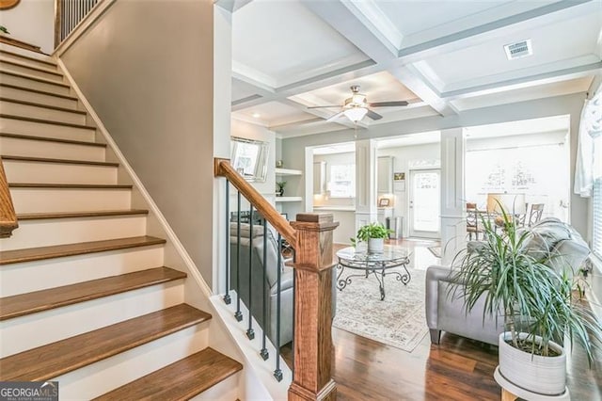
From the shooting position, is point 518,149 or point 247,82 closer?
point 247,82

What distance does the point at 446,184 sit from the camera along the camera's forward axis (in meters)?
5.38

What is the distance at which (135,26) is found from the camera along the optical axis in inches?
92.5

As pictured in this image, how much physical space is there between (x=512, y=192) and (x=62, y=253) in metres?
8.67

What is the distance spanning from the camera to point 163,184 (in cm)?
208

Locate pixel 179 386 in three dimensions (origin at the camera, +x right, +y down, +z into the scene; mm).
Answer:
(-532, 812, 1328)

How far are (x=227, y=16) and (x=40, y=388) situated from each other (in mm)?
1933

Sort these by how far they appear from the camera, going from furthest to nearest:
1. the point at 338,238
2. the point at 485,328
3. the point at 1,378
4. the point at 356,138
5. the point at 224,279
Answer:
the point at 338,238 > the point at 356,138 > the point at 485,328 > the point at 224,279 > the point at 1,378

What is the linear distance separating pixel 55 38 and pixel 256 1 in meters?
3.16

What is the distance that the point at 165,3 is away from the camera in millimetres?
2068

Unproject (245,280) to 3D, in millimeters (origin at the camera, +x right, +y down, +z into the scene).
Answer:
(-441, 644, 2434)

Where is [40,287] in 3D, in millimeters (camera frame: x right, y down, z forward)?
(-1292, 432, 1510)

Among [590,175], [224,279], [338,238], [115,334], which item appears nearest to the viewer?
[115,334]

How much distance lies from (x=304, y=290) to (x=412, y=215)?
8326mm

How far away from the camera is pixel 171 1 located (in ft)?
6.61

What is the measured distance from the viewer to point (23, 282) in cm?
146

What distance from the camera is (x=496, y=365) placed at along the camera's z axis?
86.2 inches

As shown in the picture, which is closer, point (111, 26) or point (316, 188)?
point (111, 26)

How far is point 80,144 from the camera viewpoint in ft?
8.21

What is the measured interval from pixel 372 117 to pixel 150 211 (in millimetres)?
3612

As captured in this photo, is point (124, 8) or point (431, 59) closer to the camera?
point (124, 8)

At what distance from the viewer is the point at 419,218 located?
8.80m

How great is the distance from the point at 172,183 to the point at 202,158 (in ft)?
1.26
